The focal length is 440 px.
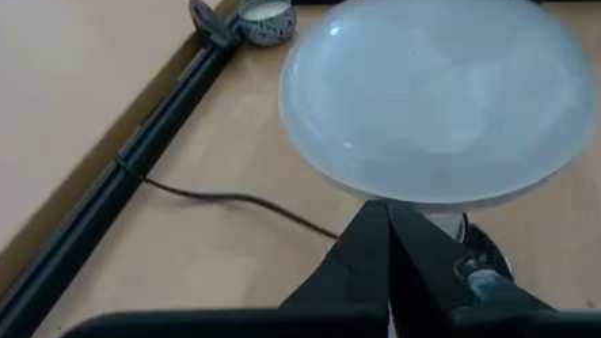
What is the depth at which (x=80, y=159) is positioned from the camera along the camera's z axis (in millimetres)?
401

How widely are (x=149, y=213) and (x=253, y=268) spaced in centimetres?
10.2

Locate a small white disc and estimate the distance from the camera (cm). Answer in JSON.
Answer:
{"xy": [438, 92], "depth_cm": 12.8}

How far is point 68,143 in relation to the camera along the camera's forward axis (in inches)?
16.55

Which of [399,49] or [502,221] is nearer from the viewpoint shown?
[399,49]

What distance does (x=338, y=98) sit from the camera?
135 mm

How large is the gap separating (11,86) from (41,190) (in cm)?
20.6

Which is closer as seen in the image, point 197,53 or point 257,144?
point 257,144

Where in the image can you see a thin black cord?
(235, 197)

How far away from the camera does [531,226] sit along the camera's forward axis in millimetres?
269

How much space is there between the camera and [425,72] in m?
0.13

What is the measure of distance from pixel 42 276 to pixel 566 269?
325 millimetres

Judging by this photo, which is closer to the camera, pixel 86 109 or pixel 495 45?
pixel 495 45

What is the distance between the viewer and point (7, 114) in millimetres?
477

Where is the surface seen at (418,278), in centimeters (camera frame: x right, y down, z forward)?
(1.9, 1.8, 7.1)

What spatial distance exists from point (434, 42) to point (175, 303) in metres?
0.23

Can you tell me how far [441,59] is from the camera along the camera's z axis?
0.13 m

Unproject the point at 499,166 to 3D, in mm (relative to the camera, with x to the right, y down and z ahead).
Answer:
(55, -1, 117)

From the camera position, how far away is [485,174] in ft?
0.39
